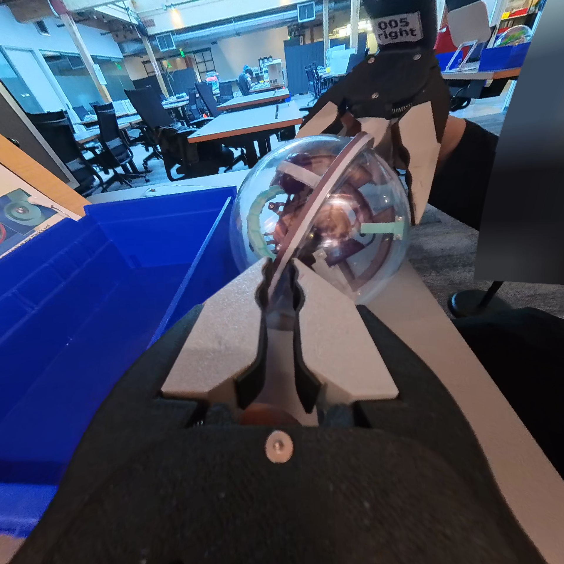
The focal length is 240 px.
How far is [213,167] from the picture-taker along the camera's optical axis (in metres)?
2.04

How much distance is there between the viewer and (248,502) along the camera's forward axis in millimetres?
42

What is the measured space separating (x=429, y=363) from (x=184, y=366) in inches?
7.94

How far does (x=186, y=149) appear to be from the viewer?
1865mm

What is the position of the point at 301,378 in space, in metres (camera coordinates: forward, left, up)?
(0.073, -0.006, -0.030)

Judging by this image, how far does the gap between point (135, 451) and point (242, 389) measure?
0.03 m

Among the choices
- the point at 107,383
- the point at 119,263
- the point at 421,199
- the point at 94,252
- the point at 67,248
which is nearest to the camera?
the point at 421,199

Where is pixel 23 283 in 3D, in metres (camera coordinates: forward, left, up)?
(0.237, 0.259, -0.002)

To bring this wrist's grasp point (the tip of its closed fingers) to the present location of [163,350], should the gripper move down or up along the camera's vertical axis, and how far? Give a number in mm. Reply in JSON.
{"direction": "down", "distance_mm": 37}

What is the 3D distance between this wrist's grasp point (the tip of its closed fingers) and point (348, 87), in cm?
19.7

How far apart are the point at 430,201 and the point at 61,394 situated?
483mm

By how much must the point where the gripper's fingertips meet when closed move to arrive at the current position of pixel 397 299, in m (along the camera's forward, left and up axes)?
(0.100, -0.123, -0.034)

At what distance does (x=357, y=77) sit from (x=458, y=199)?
0.19 metres

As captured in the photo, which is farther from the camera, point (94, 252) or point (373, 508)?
point (94, 252)

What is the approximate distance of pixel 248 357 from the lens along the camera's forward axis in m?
0.07

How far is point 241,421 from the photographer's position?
0.18m

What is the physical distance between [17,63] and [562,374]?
27.715 feet

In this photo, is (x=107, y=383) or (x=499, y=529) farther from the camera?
(x=107, y=383)

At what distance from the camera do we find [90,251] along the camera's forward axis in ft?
1.02

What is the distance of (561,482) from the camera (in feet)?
0.44

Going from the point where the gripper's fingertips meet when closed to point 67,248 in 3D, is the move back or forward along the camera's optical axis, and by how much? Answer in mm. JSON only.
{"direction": "forward", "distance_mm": 130}

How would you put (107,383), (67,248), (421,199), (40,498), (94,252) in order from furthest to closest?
1. (94,252)
2. (67,248)
3. (107,383)
4. (421,199)
5. (40,498)

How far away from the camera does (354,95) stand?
22.1 cm

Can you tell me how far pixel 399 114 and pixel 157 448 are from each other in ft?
0.92

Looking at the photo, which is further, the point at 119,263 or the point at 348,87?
the point at 119,263

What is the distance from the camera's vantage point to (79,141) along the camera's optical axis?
266.7cm

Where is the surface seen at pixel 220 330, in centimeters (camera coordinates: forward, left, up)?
(8.3, 2.2, -1.7)
